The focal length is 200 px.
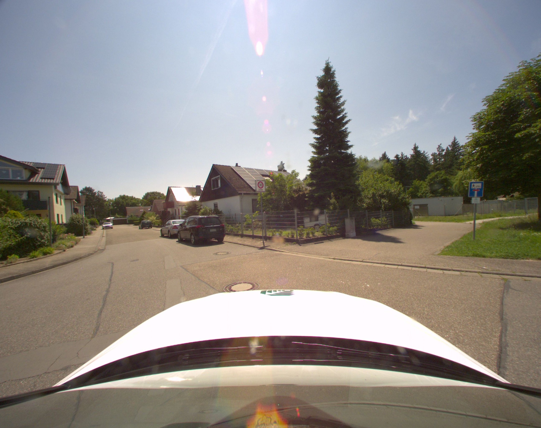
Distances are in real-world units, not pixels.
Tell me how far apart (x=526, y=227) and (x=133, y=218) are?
96.8m

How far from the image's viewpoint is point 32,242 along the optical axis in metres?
9.88

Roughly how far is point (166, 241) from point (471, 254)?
1560cm

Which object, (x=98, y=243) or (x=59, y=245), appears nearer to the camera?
(x=59, y=245)

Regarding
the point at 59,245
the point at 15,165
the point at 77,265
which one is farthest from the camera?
the point at 15,165

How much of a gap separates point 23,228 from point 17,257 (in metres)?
1.51

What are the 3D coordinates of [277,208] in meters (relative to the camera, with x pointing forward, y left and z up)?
(17.96, -0.30, 0.34)

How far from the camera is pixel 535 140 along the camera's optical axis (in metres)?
10.4

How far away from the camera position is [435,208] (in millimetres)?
41845

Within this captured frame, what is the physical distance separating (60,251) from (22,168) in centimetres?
2301

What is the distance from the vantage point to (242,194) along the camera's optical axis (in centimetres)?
1931

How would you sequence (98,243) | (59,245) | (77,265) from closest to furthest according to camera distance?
(77,265) → (59,245) → (98,243)

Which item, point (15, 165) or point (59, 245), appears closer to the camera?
point (59, 245)

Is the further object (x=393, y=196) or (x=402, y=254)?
(x=393, y=196)

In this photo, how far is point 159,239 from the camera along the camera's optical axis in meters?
15.5

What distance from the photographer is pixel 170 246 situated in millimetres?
11477

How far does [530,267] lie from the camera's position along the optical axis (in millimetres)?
4567

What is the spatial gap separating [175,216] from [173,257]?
33057 mm

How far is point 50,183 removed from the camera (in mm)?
24392

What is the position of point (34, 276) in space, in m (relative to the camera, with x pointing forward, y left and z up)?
(6.37, 7.55, -1.98)

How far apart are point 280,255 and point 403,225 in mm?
16560

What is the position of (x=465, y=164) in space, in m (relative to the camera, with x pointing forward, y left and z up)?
(14.86, -14.07, 3.48)

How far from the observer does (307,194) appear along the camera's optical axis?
56.1 feet
